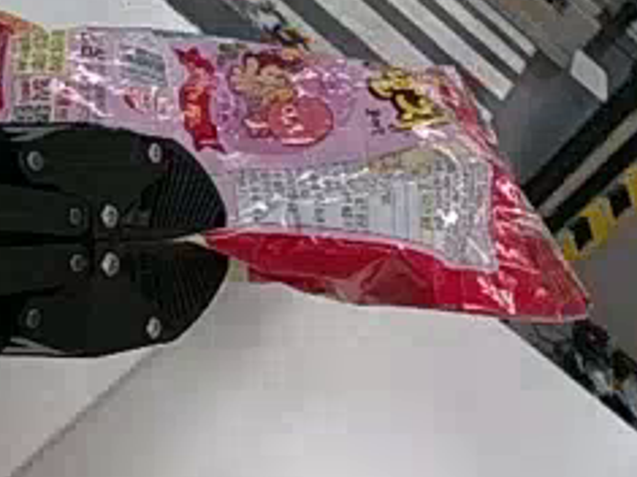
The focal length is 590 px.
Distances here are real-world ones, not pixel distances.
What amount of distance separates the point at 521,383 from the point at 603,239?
1.742 m

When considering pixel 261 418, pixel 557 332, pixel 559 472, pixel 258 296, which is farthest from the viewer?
pixel 557 332

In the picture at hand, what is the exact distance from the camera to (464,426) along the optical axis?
20.40 inches

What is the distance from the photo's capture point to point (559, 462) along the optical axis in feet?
1.812

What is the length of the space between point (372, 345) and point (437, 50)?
3562mm

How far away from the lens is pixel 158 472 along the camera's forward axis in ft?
1.187

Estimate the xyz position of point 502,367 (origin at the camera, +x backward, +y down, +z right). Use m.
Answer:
(-0.608, 0.138, 0.197)

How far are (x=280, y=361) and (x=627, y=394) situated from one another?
6.502 ft

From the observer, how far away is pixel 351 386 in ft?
1.578

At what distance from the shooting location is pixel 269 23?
2584 mm

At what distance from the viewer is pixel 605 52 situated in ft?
29.548

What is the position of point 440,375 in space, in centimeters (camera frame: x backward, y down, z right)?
(-54.6, 13.0, 11.6)

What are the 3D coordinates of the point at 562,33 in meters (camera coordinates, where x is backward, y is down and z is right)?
(-5.977, -2.206, 2.611)

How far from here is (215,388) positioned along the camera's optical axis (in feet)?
1.365

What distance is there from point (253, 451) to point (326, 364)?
10.2cm

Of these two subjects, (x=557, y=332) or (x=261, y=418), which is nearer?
(x=261, y=418)

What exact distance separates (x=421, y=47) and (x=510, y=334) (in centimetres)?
325.7

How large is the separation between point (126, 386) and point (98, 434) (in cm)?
3.6

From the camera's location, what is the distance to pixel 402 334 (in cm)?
55.3

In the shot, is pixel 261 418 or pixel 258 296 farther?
pixel 258 296

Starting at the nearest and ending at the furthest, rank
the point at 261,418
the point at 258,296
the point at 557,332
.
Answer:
the point at 261,418 < the point at 258,296 < the point at 557,332

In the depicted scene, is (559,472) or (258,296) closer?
(258,296)

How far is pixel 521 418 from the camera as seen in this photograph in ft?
1.861
